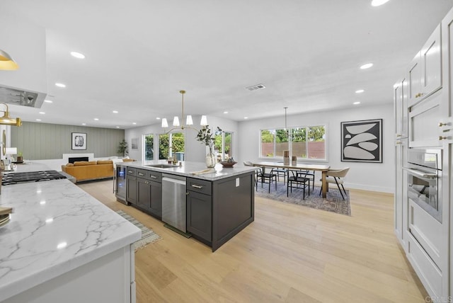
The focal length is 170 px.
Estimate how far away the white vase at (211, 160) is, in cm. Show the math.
Endpoints: (211, 153), (211, 168)
Actual span ≈ 23.9 cm
Span in the image = 168 - 153 = 15 px
Distance from the camera = focal length · actual span / span in the image = 170 · 23.9 / 15 = 270.9 cm
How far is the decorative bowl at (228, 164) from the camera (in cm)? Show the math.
Endpoints: (219, 162), (236, 162)
Actual span ≈ 29.8 cm
Span in the image = 236 - 219 = 17 px
Distance from the camera = focal length · actual span / span in the image = 170 · 29.8 / 17 = 298.0 cm
